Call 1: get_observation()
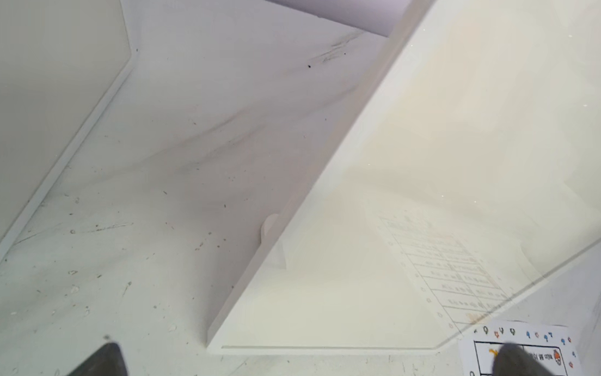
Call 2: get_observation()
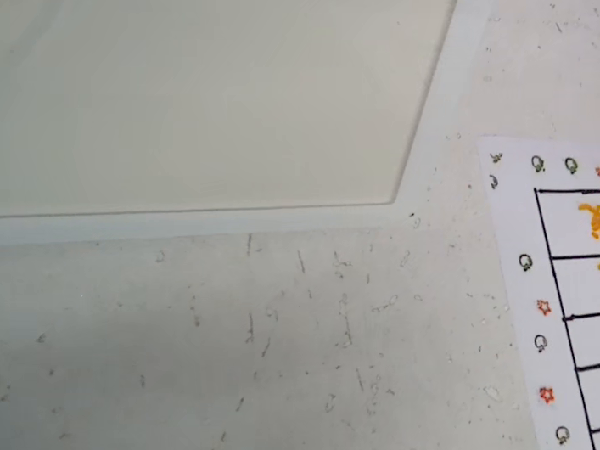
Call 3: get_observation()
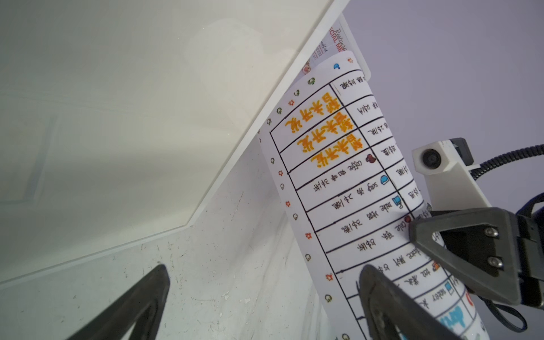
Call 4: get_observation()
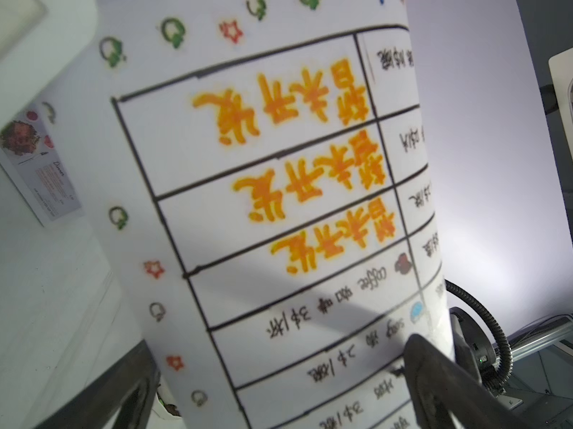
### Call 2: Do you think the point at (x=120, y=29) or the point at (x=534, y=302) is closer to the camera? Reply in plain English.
Of the point at (x=120, y=29) and the point at (x=534, y=302), nearest the camera position is the point at (x=120, y=29).

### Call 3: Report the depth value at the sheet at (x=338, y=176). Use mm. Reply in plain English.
The sheet at (x=338, y=176) has a depth from the camera of 178 millimeters.

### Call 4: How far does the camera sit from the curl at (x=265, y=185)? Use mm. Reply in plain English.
Along the camera's viewing axis, the curl at (x=265, y=185) is 78 millimeters out.

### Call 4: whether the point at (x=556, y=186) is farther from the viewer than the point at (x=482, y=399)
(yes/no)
yes

